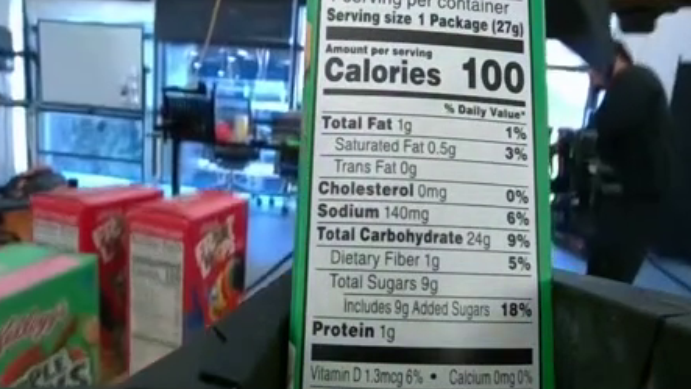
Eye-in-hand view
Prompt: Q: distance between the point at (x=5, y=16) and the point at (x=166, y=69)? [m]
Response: 1.32 m

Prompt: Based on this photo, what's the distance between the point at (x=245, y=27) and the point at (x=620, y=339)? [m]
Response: 4.63 m

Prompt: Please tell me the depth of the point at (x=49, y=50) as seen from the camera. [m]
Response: 4.35 m

